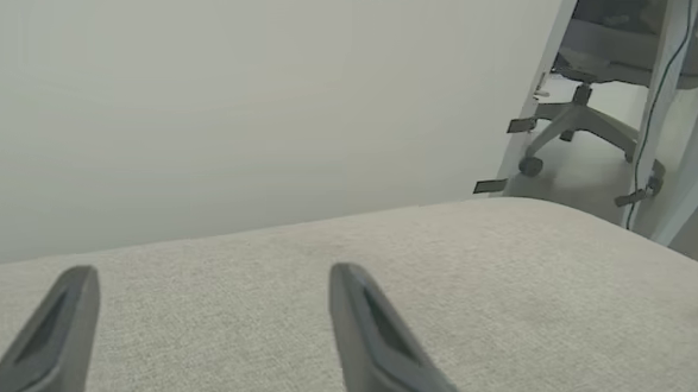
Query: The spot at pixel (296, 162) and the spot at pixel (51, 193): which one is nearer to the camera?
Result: spot at pixel (51, 193)
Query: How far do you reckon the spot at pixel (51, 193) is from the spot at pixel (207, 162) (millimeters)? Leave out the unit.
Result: 159
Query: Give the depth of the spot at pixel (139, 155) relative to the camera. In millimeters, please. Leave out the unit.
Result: 529
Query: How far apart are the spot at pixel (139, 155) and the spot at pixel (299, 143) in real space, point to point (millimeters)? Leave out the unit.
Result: 179
